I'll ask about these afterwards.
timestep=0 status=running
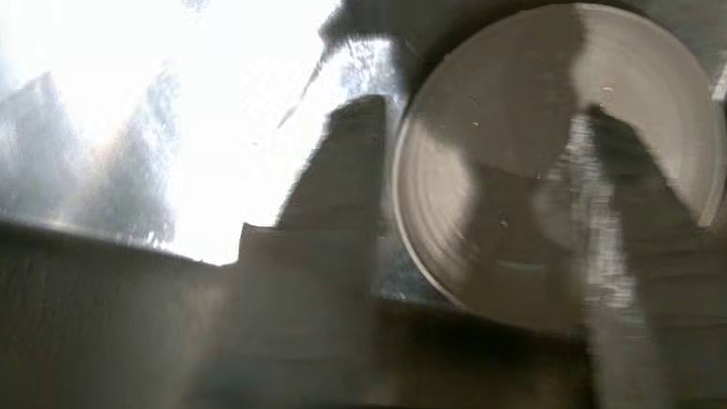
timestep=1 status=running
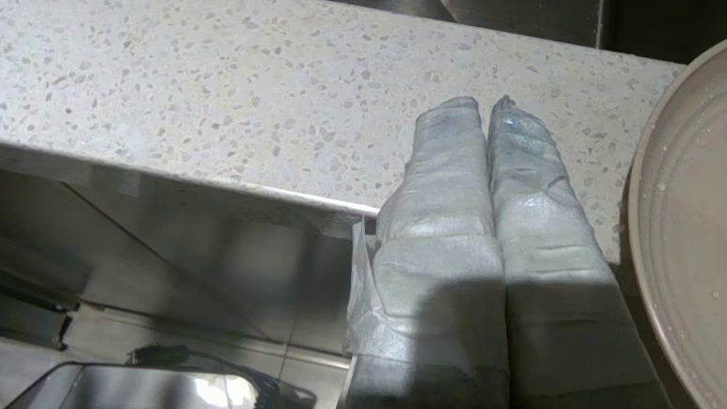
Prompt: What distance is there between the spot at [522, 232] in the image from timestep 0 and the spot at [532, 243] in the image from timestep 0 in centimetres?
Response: 1.0cm.

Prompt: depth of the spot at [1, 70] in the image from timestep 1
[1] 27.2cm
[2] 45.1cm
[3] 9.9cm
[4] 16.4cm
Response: 1

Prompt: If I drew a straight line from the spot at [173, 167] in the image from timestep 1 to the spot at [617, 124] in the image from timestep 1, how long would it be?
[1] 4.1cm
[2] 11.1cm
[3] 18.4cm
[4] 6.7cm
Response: 3

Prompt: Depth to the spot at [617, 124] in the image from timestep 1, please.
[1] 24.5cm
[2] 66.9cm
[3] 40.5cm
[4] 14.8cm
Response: 1

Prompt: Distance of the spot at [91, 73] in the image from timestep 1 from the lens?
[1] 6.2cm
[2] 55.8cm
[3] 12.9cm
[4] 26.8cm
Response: 4

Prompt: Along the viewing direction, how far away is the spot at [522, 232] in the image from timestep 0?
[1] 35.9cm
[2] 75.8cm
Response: 1

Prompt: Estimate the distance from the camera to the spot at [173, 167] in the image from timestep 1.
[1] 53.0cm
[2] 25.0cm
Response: 2

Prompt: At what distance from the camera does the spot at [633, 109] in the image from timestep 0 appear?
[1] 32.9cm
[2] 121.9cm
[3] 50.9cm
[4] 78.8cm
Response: 1

